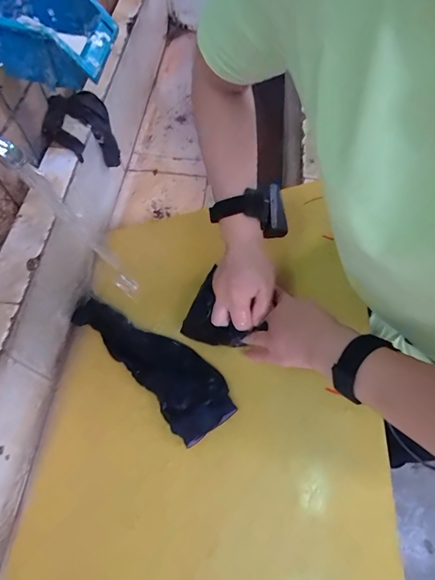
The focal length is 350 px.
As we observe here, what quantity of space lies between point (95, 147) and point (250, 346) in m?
0.48

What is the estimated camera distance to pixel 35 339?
0.52 metres

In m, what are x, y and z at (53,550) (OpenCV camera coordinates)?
(-0.202, 0.321, 0.429)

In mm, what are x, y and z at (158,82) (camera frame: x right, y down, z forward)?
(-171, -602, 1009)

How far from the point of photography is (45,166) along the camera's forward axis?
572 mm

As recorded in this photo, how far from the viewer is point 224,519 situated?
398 mm

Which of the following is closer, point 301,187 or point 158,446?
point 158,446

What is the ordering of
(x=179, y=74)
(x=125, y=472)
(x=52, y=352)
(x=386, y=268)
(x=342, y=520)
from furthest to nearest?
(x=179, y=74), (x=52, y=352), (x=125, y=472), (x=342, y=520), (x=386, y=268)

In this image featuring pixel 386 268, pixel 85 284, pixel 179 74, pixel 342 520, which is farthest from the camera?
pixel 179 74

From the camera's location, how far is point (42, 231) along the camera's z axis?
525mm

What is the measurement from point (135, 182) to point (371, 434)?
70.8 cm

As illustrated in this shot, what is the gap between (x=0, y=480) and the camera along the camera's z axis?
45.9 cm

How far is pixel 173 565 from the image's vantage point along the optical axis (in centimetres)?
38.9

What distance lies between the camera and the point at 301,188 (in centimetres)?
58.2

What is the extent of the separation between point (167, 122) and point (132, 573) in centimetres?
93.8

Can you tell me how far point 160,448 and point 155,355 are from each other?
5.21 inches

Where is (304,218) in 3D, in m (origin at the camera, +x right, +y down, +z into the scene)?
(0.137, -0.112, 0.546)

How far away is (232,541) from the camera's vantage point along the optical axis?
38.6 cm

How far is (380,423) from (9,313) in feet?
1.55

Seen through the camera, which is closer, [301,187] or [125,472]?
[125,472]

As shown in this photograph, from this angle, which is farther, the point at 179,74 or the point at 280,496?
the point at 179,74

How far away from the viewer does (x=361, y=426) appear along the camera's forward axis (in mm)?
386

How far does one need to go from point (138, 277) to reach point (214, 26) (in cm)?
38.9
